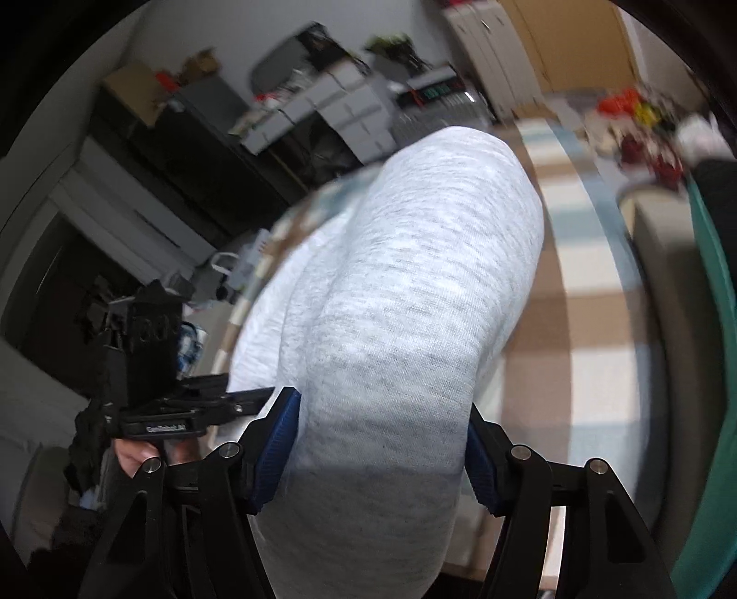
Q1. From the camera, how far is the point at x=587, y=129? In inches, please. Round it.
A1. 32 in

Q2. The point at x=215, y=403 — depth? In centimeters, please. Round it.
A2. 19 cm

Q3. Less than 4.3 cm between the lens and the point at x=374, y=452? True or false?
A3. false

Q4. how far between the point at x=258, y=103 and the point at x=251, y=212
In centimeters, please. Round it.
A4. 89 cm

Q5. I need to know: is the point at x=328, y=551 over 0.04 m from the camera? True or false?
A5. true

